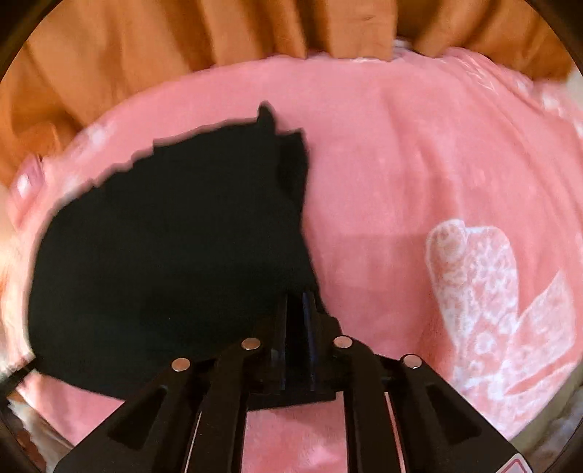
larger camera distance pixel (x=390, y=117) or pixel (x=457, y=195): pixel (x=390, y=117)
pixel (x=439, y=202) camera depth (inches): 6
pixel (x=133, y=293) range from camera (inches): 6
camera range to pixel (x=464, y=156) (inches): 7
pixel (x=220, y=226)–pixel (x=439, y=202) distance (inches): 7
